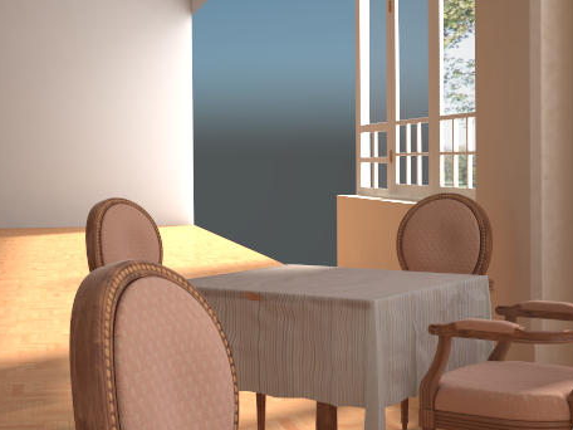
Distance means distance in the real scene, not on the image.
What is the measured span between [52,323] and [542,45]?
4.19 metres

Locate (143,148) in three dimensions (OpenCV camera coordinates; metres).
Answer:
(-2.35, -1.09, 18.21)

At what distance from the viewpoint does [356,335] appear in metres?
3.15

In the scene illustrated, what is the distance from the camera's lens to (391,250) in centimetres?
706

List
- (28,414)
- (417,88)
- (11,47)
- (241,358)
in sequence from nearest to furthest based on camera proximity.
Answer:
(241,358), (28,414), (417,88), (11,47)

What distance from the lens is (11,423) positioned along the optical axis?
4.51 m

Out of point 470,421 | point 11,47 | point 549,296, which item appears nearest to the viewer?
point 470,421

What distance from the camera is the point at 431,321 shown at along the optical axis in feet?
11.2

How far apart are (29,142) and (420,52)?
1196cm

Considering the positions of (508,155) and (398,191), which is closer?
(508,155)

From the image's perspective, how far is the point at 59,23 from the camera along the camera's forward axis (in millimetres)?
17810

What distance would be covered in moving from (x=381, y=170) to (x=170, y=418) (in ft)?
20.9

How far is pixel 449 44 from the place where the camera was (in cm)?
645

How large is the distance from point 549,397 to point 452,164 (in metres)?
3.43

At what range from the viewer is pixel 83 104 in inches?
707

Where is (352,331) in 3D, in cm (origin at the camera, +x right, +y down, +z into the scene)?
(18, 32, 316)

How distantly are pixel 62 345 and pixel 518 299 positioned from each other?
120 inches

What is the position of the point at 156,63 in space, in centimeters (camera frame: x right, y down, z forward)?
(-214, -249, 1817)

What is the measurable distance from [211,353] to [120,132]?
16.8m

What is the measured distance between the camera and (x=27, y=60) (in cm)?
1773

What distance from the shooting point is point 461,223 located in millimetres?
4340

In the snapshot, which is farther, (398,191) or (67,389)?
(398,191)

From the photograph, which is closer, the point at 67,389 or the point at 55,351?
the point at 67,389
